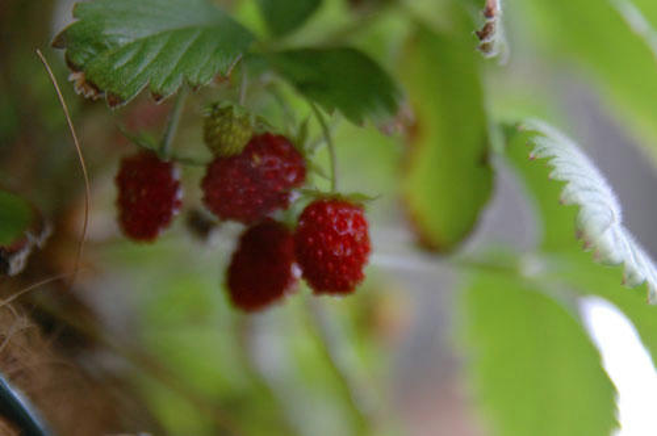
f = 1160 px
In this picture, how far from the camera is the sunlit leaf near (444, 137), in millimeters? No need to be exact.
213 mm

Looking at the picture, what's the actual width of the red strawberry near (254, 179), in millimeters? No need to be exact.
9 mm

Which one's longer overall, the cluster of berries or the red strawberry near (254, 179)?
the cluster of berries

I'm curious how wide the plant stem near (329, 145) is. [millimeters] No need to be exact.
1 mm

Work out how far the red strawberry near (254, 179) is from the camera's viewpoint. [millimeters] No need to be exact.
165 mm

